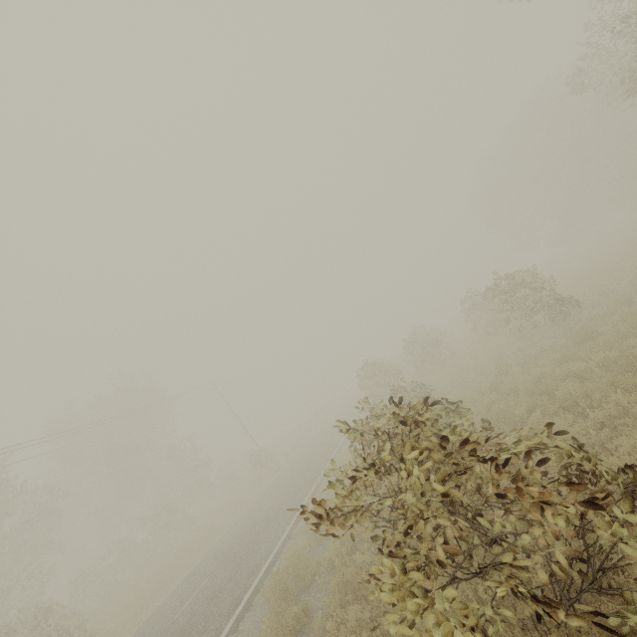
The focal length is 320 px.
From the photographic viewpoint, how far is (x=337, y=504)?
3453mm

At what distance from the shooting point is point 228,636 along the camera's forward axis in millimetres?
7656

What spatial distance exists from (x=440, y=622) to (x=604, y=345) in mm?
9096

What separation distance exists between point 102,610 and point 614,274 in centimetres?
3464

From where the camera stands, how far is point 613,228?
34.4m

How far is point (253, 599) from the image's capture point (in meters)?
8.70

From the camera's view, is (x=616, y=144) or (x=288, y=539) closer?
(x=288, y=539)

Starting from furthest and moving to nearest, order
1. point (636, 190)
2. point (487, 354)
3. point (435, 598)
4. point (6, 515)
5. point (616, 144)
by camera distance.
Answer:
point (636, 190)
point (616, 144)
point (6, 515)
point (487, 354)
point (435, 598)

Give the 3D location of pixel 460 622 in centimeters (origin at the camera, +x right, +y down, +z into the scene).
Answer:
(113, 241, 253)

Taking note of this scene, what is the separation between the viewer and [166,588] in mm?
15453

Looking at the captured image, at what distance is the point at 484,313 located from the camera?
21422mm

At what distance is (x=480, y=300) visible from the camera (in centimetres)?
2120

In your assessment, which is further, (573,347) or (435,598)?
(573,347)

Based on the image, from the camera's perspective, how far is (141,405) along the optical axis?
33.2m

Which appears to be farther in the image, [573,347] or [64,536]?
[64,536]

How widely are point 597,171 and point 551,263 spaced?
1295 centimetres

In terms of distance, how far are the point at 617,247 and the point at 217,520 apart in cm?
3451

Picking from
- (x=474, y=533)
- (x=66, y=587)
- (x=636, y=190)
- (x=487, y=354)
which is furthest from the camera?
(x=66, y=587)
